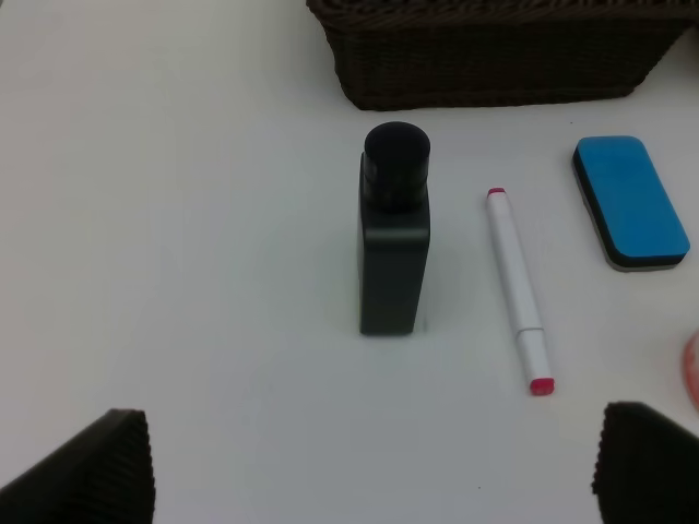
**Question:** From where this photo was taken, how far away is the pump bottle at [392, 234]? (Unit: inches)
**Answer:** Approx. 13.0 inches.

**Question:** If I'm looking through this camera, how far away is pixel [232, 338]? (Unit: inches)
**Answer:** Approx. 16.2 inches.

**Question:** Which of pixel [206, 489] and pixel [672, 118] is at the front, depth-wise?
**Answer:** Pixel [206, 489].

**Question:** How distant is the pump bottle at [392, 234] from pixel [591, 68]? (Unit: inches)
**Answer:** Approx. 10.5 inches.

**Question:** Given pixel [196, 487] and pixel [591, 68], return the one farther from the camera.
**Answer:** Pixel [591, 68].

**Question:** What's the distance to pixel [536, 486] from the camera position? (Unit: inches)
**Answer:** Approx. 14.3 inches.

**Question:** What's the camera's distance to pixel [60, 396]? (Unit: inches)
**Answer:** Approx. 15.1 inches.

